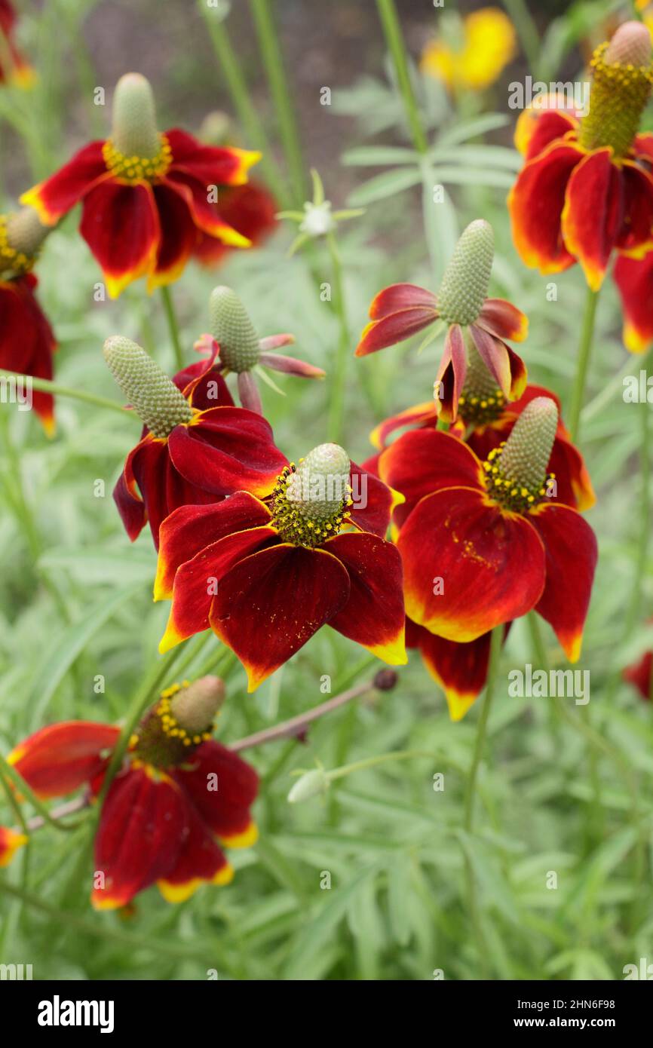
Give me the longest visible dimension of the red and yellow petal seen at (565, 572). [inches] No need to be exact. 1
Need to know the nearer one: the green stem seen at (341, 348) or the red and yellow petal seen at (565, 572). red and yellow petal
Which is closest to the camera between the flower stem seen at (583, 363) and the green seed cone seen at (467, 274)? green seed cone
